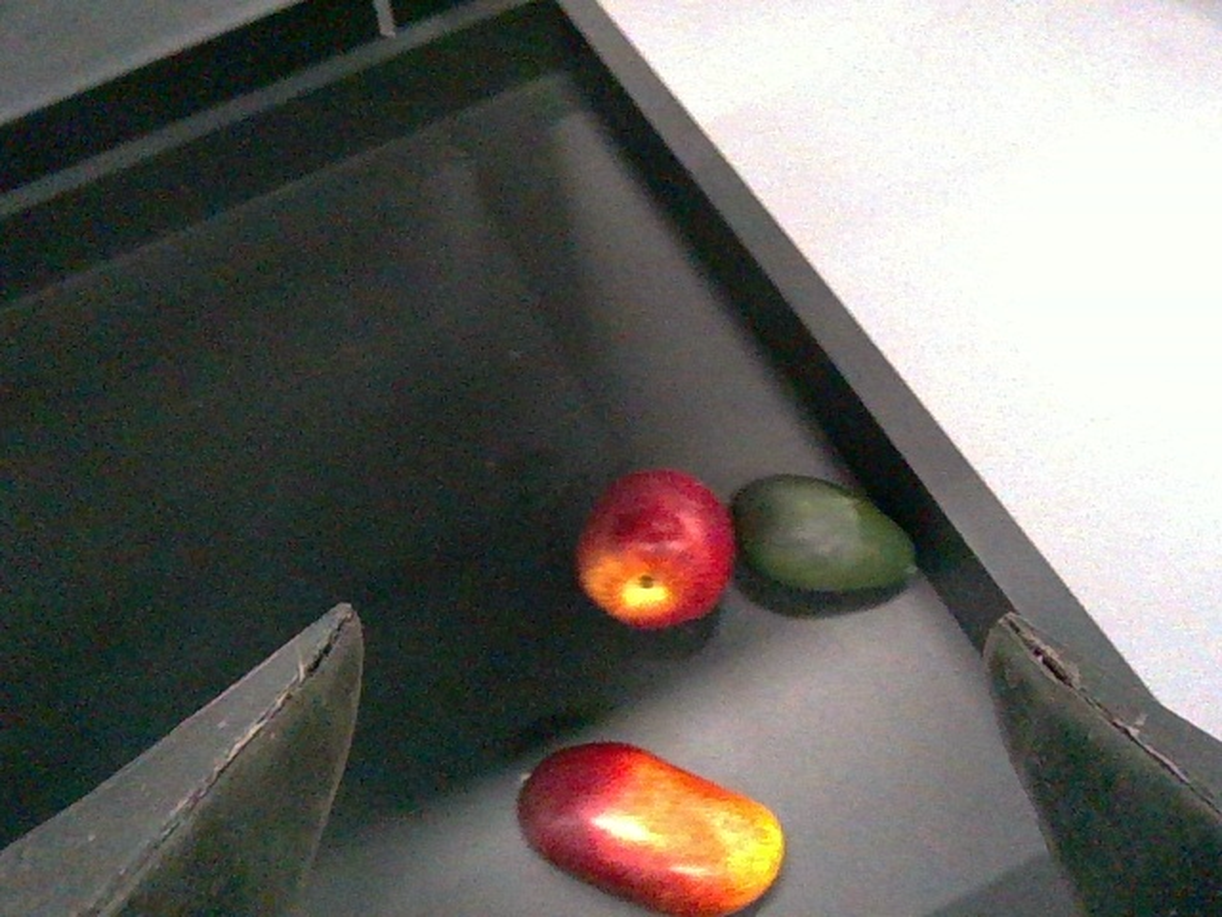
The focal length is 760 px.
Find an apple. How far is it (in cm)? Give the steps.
Location: (655, 549)
Endpoints: (622, 621), (694, 477)
Span in pixels = √((694 - 622)² + (621 - 477)²) = 161 px
True span ≈ 8.2 cm
Distance = focal length · true span / span in pixels = 760 · 8.2 / 161 = 38.7 cm
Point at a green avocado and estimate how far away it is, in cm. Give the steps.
Location: (808, 533)
Endpoints: (819, 588), (828, 482)
Span in pixels = √((828 - 819)² + (588 - 482)²) = 106 px
True span ≈ 5.4 cm
Distance = focal length · true span / span in pixels = 760 · 5.4 / 106 = 38.7 cm
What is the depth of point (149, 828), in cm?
6.2
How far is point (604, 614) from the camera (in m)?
0.43
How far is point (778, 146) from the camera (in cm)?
59.0
